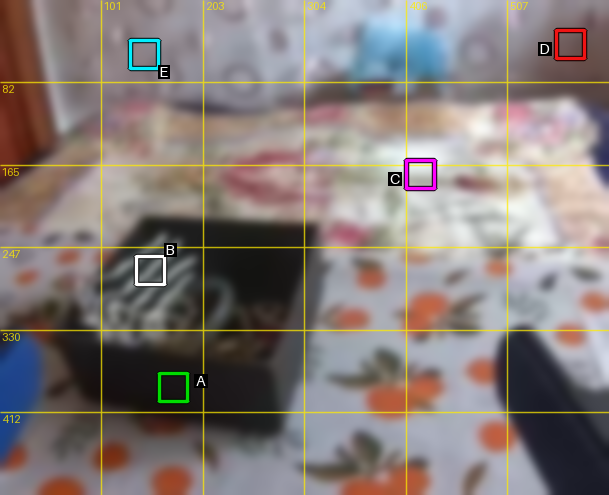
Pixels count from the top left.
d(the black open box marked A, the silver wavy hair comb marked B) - 0.10 metres
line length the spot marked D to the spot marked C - 1.22 metres
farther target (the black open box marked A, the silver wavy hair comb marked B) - the silver wavy hair comb
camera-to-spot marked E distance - 2.14 metres
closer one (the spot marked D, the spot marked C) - the spot marked C
